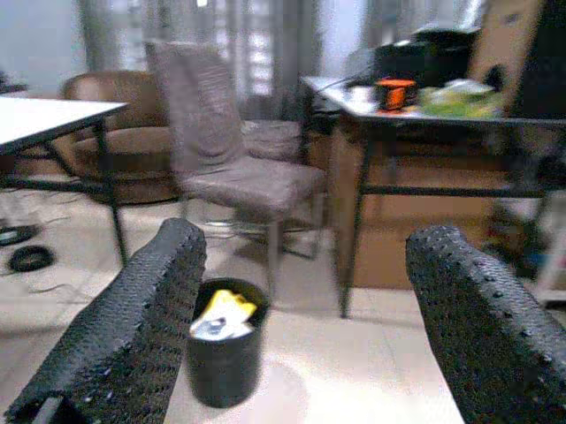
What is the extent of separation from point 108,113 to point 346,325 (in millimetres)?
948

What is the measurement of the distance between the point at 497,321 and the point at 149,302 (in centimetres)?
6.0

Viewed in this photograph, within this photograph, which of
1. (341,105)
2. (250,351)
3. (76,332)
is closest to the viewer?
(76,332)

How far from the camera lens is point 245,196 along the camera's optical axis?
114.1 centimetres

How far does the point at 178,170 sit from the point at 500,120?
984 millimetres

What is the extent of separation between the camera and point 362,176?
1.043 m

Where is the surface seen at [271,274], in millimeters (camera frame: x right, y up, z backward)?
(-36, -224, -1213)

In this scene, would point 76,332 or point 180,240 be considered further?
point 180,240

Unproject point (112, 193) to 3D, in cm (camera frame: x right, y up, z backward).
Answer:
(-45.9, 3.7, -98.1)

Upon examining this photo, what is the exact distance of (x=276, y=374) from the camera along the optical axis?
101.8 centimetres

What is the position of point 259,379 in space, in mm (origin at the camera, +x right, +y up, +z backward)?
(-62, -479, -1005)

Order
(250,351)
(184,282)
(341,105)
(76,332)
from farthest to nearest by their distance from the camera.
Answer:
(341,105)
(250,351)
(184,282)
(76,332)

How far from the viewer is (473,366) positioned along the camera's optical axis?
69 mm

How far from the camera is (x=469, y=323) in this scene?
7.0cm

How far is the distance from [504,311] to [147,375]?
0.205 ft

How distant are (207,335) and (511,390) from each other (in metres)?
0.934

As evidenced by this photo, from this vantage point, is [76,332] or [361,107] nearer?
[76,332]

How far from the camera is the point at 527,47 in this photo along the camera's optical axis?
0.895 metres

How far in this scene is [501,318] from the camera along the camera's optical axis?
62mm

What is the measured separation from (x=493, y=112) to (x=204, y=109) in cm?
91.9

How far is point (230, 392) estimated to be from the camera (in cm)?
90.6

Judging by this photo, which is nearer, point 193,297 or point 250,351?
point 193,297

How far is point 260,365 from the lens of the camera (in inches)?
38.21
